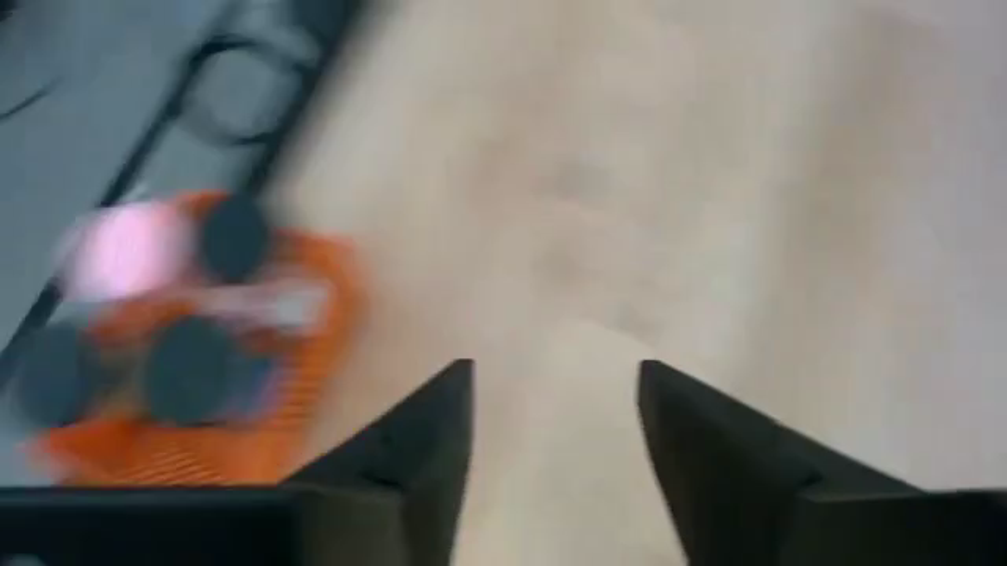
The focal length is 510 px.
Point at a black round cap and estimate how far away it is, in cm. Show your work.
Location: (60, 371)
Edge pixels: (34, 423), (81, 330)
Span in the image = √((81 - 34)² + (423 - 330)²) = 104 px
True span ≈ 4.0 cm
Depth = focal length · true span / span in the image = 510 · 4.0 / 104 = 19.6 cm
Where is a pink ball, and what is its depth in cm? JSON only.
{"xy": [131, 249], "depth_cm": 21.5}
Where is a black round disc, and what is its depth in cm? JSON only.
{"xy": [236, 233], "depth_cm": 20.9}
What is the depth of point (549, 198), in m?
0.31
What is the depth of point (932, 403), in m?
0.25
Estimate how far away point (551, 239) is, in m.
0.30
